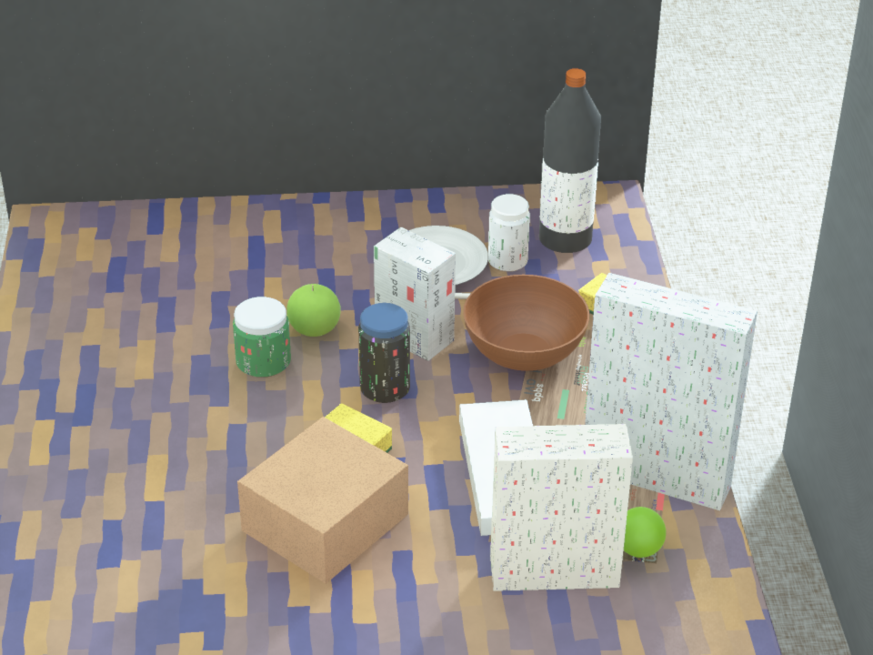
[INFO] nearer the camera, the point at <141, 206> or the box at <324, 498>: the box at <324, 498>
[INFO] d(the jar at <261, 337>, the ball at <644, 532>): 0.65 m
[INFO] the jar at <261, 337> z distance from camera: 2.61 m
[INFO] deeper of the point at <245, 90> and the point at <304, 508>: the point at <245, 90>
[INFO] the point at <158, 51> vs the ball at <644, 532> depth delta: 0.52 m
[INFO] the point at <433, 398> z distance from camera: 2.63 m
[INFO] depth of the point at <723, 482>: 2.41 m
